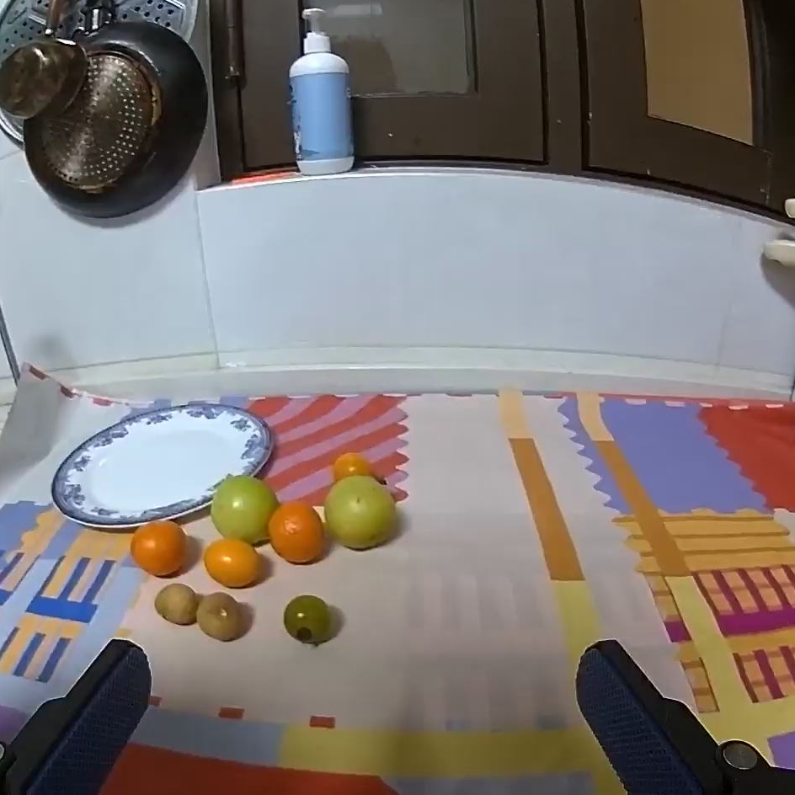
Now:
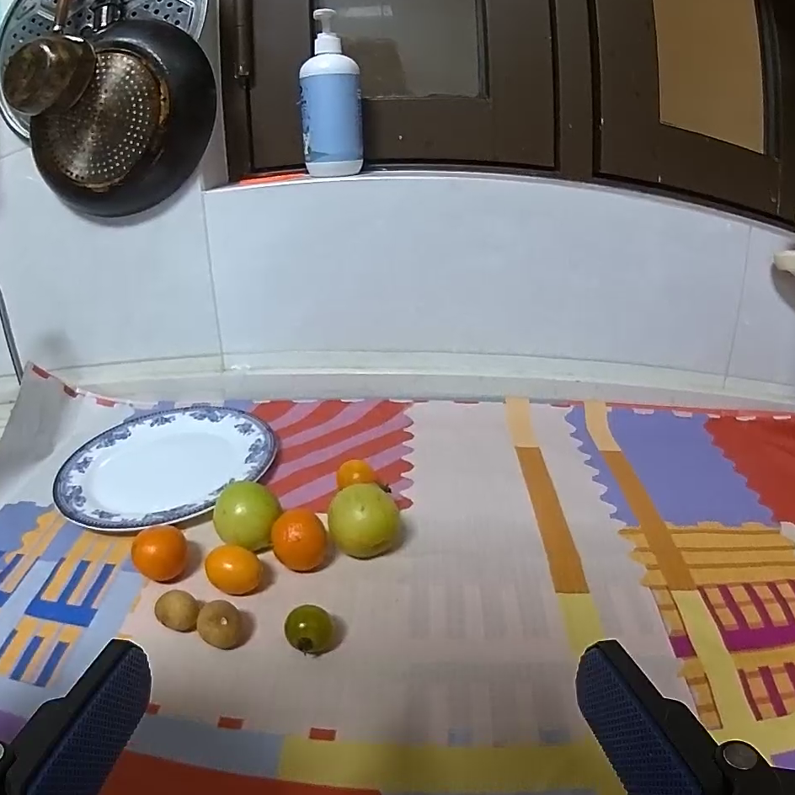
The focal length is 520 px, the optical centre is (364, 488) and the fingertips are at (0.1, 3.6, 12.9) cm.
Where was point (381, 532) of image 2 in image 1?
[377, 524]
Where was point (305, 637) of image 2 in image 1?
[303, 627]
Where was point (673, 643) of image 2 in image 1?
[668, 629]
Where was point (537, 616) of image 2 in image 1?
[533, 605]
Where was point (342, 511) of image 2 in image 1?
[338, 504]
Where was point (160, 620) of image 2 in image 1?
[161, 613]
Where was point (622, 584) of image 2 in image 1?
[617, 572]
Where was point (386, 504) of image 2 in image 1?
[382, 496]
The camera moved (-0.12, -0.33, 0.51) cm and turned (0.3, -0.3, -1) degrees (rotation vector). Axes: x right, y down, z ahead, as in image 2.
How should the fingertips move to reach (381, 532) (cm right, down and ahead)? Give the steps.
Same point in image 1: (377, 524)
Lens distortion: small
With the camera's turn undone = (377, 524) rotated by (-0.3, 0.3, 1) degrees = (379, 527)
Disparity in y = 527 - 532 = -5 px, too small to triangulate
Depth ≈ 33.8 cm
Right of the camera = (x - centre x) * depth / focal length = (381 - 364) * 33.8 / 520 = 1.1 cm
Down from the camera = (y - centre y) * depth / focal length = (532 - 488) * 33.8 / 520 = 2.9 cm
Offset = (right, down, depth) - fingertips = (1.1, 2.9, 33.8) - (0.1, 3.6, 12.9) = (1.0, -0.7, 20.9) cm
Between the fingers? no
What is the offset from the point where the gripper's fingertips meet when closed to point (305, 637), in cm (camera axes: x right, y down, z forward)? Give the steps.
Same point in image 1: (303, 627)
Lens distortion: small
With the camera's turn undone = (303, 627) rotated by (-0.3, 0.3, 1) degrees = (303, 629)
Disparity in y = 629 - 637 = -8 px, too small to triangulate
Depth ≈ 28.0 cm
Right of the camera ≈ -3.3 cm
Down from the camera ≈ 8.3 cm
Offset = (right, down, depth) - fingertips = (-3.3, 8.3, 28.0) - (0.1, 3.6, 12.9) = (-3.4, 4.7, 15.1) cm
Between the fingers? no
